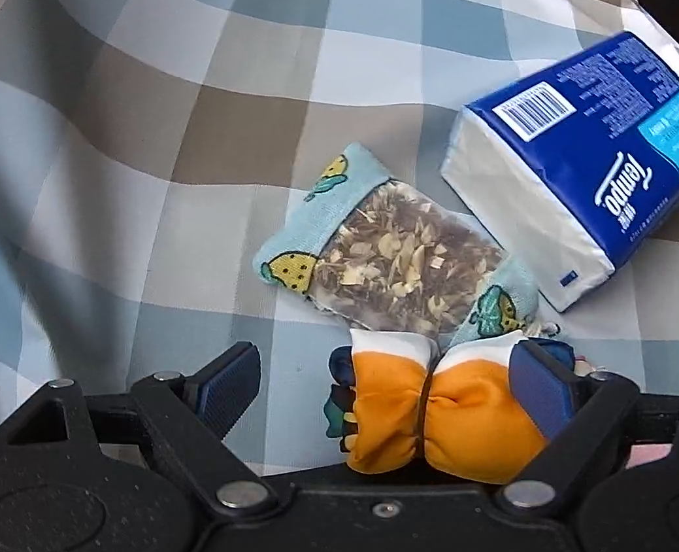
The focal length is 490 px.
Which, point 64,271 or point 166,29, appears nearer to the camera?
point 64,271

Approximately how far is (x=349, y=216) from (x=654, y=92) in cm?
18.9

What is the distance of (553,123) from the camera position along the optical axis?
0.641ft

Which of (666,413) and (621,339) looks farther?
(621,339)

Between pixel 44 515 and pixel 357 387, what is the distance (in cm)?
12.4

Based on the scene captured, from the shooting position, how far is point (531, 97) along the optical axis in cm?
20.1

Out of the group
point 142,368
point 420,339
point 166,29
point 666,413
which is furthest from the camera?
point 166,29

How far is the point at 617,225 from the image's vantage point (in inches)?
7.08

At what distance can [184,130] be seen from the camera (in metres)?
0.24

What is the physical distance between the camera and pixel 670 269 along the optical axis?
9.57 inches

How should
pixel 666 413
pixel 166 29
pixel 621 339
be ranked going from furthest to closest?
pixel 166 29 > pixel 621 339 > pixel 666 413

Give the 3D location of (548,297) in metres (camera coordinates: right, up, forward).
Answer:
(0.104, -0.012, 0.226)

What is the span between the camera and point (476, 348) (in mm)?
157

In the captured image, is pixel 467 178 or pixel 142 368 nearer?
pixel 142 368

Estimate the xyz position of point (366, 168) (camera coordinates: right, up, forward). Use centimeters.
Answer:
(1.2, 4.9, 21.7)

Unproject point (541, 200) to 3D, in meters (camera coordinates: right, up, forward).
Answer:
(0.086, 0.032, 0.193)

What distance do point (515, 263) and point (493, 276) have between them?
0.55 inches

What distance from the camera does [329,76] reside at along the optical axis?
267 mm

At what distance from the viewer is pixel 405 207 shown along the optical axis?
207 mm

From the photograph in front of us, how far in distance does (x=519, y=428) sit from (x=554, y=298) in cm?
10.6

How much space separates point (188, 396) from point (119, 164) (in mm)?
160

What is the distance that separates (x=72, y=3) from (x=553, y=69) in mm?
259

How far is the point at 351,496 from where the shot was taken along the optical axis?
2.51 inches
